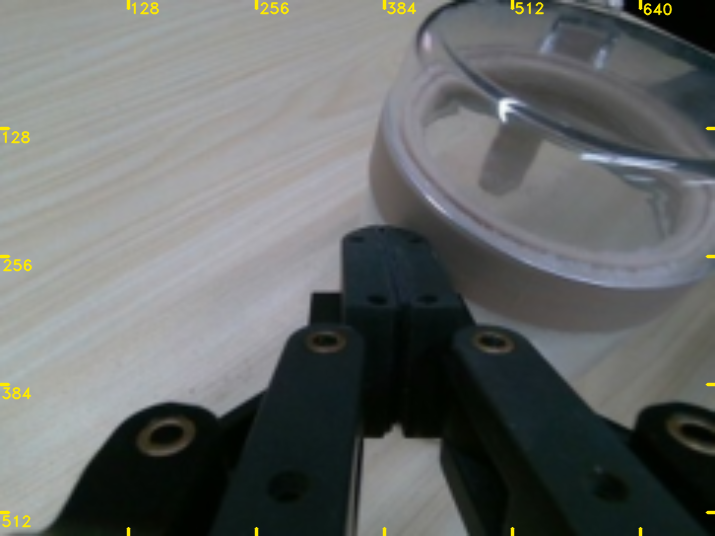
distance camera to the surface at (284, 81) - 11in
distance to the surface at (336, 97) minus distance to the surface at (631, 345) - 3in
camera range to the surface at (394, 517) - 6in
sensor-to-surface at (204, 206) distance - 8in
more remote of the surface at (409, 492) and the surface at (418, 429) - the surface at (409, 492)
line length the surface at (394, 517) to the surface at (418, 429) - 3in
